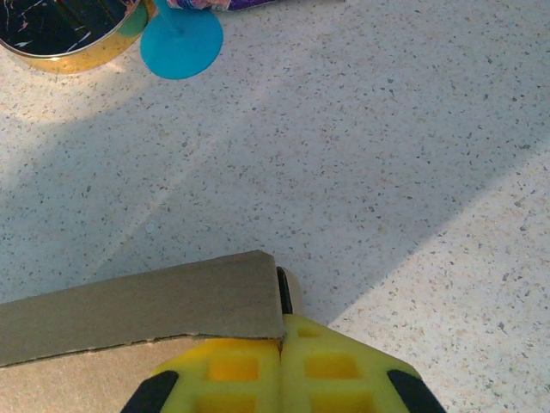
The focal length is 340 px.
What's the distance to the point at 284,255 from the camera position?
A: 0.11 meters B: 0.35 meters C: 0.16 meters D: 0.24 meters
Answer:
D
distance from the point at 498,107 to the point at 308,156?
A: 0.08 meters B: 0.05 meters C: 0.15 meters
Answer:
C
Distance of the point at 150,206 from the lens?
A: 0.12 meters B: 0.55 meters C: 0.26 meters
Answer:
C
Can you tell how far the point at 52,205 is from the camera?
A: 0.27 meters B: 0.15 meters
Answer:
A
